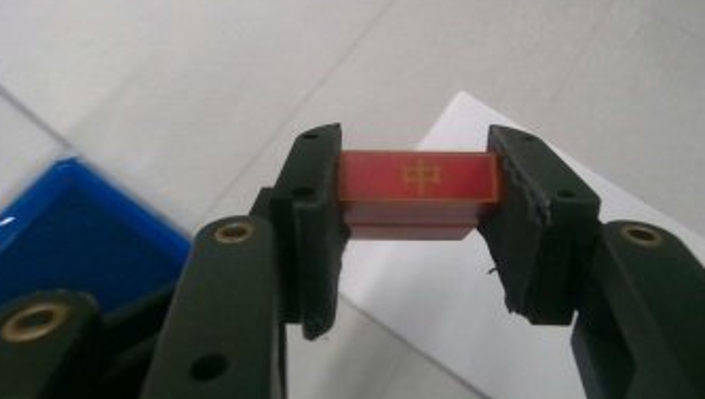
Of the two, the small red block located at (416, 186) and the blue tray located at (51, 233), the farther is the blue tray.
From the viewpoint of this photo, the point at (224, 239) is 8 cm away.
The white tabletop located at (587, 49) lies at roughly 22 cm from the camera.
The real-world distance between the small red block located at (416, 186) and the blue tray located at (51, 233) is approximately 13 cm.
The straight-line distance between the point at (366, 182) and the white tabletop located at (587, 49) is 18 cm.
